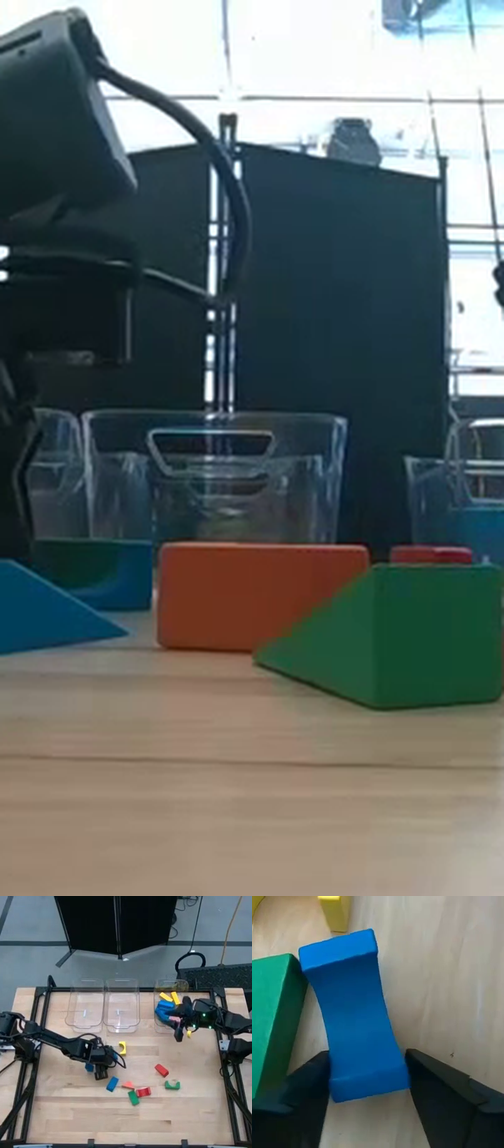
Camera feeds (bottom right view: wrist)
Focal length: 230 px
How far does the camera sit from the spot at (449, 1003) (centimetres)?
11.5
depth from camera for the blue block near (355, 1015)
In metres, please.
0.100
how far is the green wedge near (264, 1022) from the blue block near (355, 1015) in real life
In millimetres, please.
38
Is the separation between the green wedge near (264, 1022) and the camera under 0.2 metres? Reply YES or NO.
YES
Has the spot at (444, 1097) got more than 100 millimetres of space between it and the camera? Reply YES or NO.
NO
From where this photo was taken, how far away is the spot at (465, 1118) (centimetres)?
6.5
